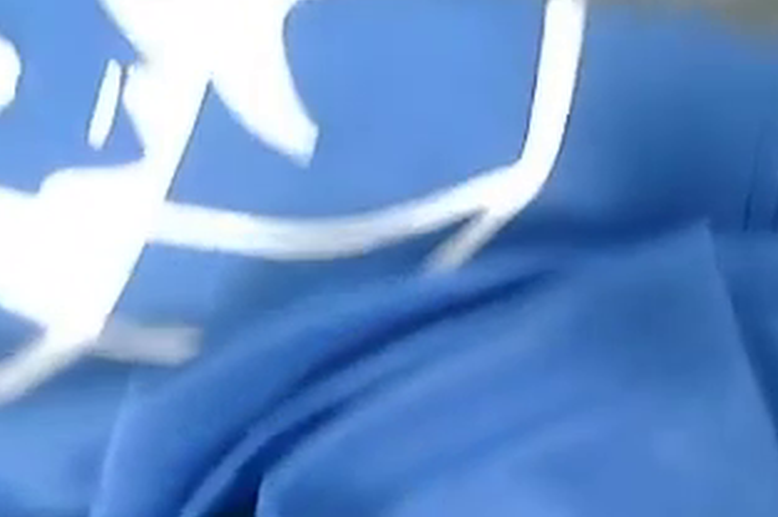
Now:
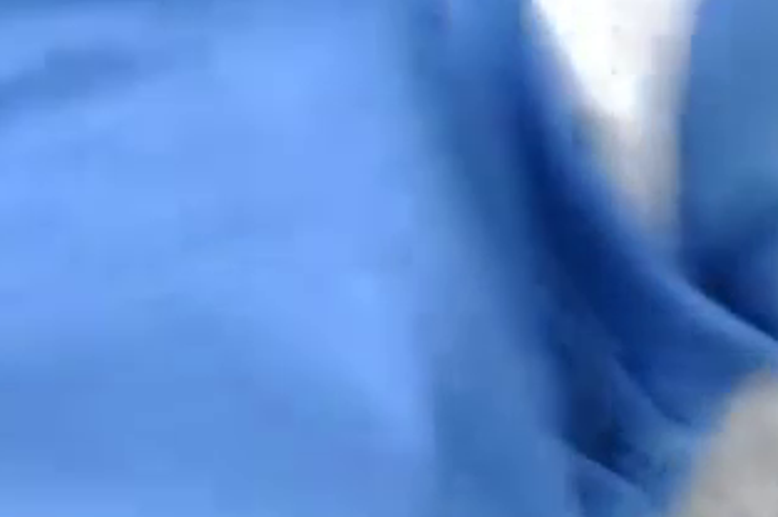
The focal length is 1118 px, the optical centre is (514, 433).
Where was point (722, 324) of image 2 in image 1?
out of view
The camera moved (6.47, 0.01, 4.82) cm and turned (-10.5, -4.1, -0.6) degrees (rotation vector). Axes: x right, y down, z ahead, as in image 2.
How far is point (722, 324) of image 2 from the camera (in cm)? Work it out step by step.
Same point in image 1: out of view, so can't triangulate
Depth ≈ 12.8 cm
